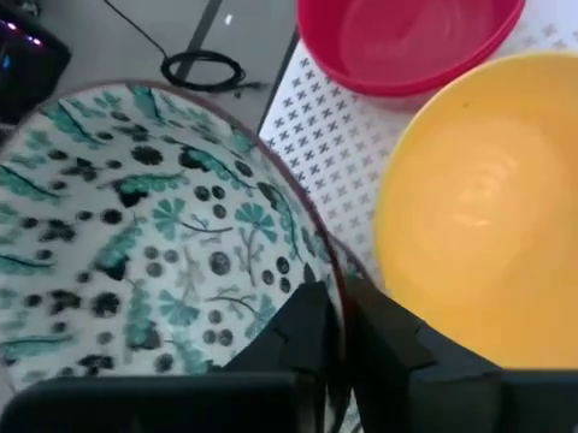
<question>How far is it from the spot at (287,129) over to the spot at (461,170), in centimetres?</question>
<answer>Approx. 12.1 cm.</answer>
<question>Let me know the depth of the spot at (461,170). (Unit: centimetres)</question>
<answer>Approx. 21.9 cm.</answer>
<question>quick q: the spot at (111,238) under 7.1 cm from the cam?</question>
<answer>No.</answer>
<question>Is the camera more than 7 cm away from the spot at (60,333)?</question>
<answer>Yes.</answer>
